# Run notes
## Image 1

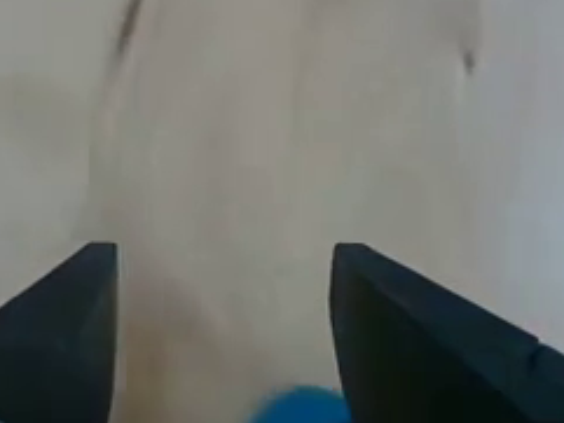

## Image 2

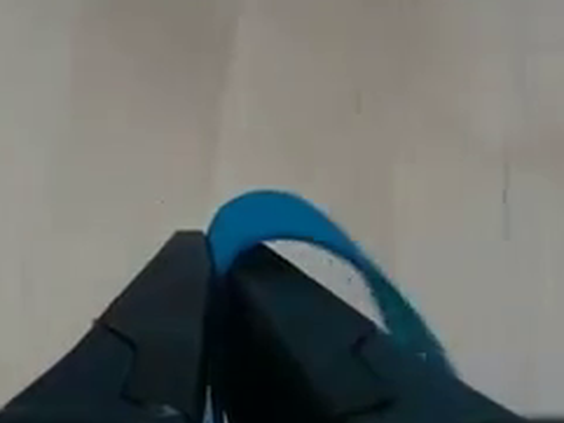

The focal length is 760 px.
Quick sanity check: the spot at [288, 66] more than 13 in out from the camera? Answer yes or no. No.
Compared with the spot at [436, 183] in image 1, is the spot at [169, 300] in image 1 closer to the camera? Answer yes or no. Yes.
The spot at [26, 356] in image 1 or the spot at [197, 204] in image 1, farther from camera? Probably the spot at [197, 204] in image 1.
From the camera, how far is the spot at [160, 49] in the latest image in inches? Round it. Looks like 9 in.
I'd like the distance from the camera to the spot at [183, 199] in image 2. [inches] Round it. Looks like 8 in.
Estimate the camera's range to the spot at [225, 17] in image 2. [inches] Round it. Roughly 9 in.
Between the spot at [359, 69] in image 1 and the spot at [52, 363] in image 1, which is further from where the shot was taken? The spot at [359, 69] in image 1 is farther.
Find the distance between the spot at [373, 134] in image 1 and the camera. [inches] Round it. Looks like 7 in.
